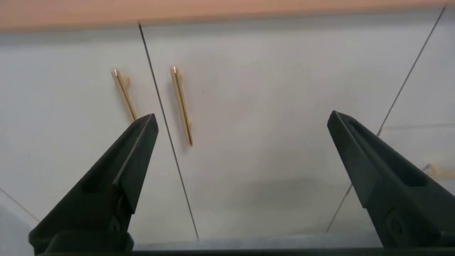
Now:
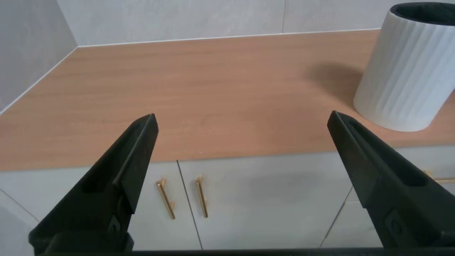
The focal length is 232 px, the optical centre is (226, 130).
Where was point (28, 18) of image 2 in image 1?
out of view
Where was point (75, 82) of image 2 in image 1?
out of view
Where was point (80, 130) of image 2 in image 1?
out of view
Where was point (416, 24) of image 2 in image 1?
out of view
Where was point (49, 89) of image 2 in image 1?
out of view
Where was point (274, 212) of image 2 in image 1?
[285, 147]
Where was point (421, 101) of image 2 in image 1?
out of view
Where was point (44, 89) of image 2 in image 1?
out of view
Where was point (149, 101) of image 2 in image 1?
out of view
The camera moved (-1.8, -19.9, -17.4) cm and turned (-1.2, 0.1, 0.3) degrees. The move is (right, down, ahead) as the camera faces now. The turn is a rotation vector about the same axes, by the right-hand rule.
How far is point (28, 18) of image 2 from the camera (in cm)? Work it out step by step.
Same point in image 1: out of view, so can't triangulate
Depth ≈ 64.6 cm
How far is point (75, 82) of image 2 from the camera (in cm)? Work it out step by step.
Same point in image 1: out of view, so can't triangulate
Depth ≈ 64.9 cm
